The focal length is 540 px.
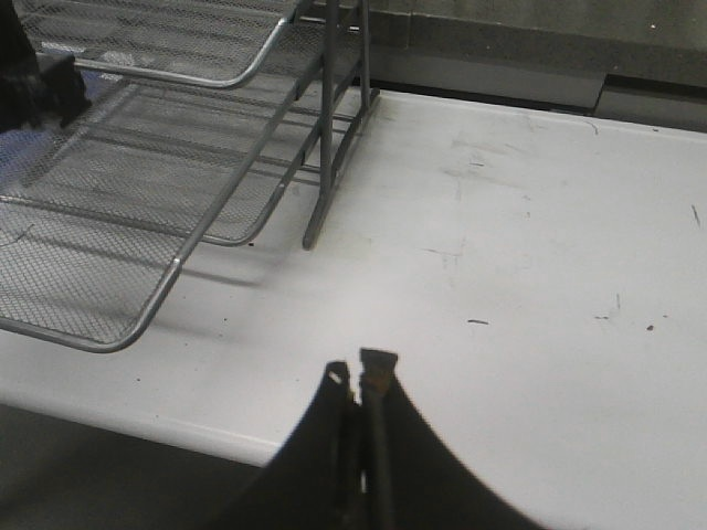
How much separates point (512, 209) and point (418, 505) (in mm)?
479

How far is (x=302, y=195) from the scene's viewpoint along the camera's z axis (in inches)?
20.43

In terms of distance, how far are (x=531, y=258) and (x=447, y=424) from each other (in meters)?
0.181

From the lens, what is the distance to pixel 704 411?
0.365 meters

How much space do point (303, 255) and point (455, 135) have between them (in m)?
0.251

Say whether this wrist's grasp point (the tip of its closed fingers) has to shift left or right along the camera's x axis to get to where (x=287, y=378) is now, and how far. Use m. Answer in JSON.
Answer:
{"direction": "left", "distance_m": 0.046}

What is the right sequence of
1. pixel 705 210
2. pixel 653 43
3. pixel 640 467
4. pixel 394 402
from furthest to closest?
pixel 653 43 > pixel 705 210 > pixel 640 467 > pixel 394 402

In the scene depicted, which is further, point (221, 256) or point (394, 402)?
point (221, 256)

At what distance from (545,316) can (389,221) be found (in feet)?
0.518

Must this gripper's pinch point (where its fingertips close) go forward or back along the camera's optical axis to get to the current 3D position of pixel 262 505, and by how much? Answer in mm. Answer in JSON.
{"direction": "back", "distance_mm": 50}

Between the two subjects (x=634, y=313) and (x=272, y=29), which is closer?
(x=272, y=29)

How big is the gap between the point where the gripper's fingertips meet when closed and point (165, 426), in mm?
271

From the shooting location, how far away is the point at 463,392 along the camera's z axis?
370 mm

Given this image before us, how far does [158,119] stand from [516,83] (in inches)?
15.89

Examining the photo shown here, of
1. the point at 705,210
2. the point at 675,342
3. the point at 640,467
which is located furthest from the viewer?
the point at 705,210

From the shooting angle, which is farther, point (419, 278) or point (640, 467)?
point (419, 278)

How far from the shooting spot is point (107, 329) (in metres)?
0.286

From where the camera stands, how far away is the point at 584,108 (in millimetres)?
638

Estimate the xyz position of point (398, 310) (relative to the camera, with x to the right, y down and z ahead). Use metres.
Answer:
(0.037, 0.045, 0.420)

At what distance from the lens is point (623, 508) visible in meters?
0.318

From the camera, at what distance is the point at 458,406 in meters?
0.361

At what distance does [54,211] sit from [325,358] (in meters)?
0.248

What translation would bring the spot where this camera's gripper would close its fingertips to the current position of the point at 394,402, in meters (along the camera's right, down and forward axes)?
(0.005, -0.007, -0.024)

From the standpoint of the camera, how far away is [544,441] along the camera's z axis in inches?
13.63

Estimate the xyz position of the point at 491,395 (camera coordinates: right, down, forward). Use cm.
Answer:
(9.5, 9.7, 36.8)

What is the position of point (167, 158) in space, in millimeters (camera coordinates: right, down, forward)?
(-181, -93, 541)

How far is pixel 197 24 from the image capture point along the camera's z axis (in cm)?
40.9
